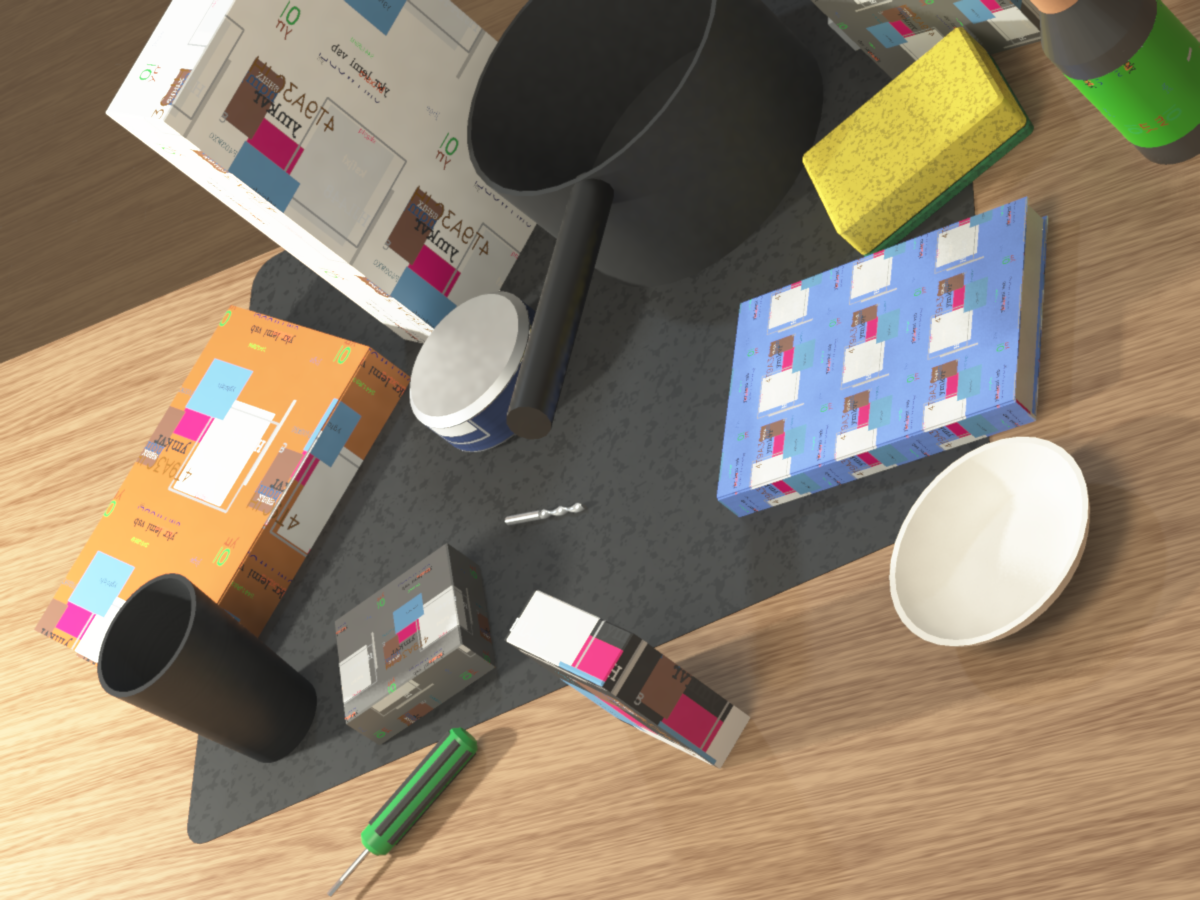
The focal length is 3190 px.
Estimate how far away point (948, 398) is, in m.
1.477
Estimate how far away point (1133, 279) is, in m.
1.465
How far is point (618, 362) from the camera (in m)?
1.684
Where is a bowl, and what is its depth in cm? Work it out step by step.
Position in the image: (990, 543)
Opposite edges: (911, 630), (1071, 457)
Size in the image = √((1071 − 911)² + (630 − 457)²) = 236 px
Actual size ≈ 10.4 cm
Distance from the camera = focal length × actual size / size in the image = 3190 × 10.4 / 236 = 140.6 cm
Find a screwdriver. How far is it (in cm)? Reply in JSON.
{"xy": [414, 797], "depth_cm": 159.2}
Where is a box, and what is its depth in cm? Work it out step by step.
Position in the image: (627, 678)
Opposite edges: (524, 606), (731, 749)
Size in the image = √((731 − 524)² + (749 − 606)²) = 252 px
Actual size ≈ 11.7 cm
Distance from the camera = focal length × actual size / size in the image = 3190 × 11.7 / 252 = 148.1 cm
